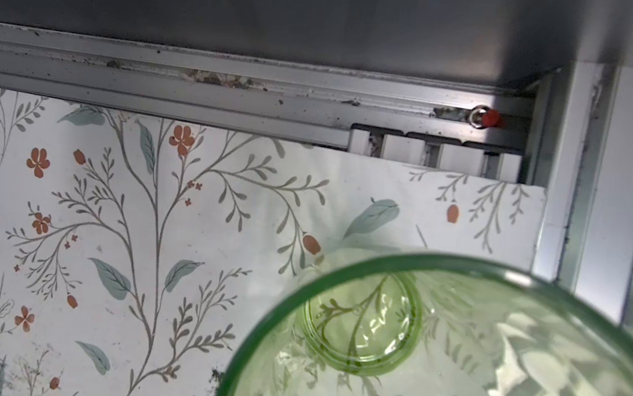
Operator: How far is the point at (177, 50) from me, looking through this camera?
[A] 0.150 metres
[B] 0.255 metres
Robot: B
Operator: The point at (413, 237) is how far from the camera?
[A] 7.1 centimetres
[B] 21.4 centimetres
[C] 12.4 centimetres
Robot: B
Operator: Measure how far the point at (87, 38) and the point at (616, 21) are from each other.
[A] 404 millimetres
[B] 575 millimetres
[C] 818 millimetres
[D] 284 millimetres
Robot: D
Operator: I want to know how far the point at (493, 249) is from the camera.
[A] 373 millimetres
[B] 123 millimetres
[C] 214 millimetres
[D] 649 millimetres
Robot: C
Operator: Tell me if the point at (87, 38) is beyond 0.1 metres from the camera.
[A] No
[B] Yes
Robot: B
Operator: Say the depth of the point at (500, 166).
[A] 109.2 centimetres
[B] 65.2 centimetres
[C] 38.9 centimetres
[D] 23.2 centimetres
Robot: D
